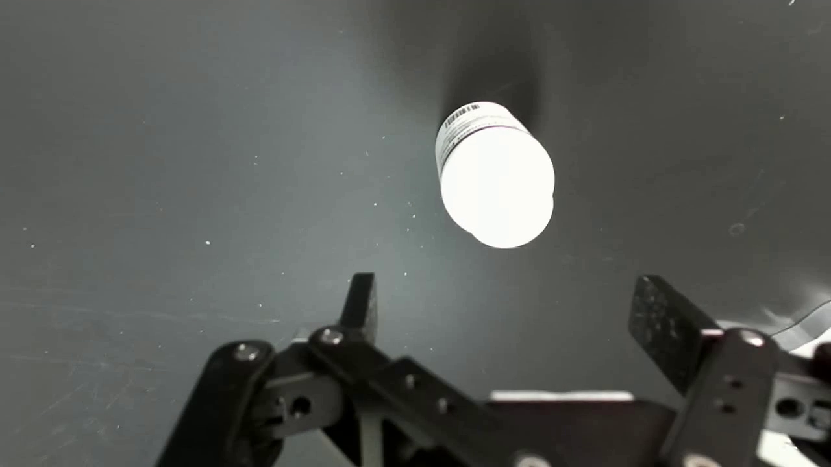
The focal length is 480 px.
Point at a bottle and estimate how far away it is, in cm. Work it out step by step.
Location: (495, 166)
Opposite edges: (440, 183), (552, 165)
Apparent span = √((552 - 440)² + (183 - 165)²) = 113 px
True span ≈ 5.1 cm
Depth = focal length · true span / apparent span = 480 · 5.1 / 113 = 21.7 cm
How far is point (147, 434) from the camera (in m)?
0.410
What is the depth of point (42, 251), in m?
0.330
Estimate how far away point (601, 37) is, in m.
0.274
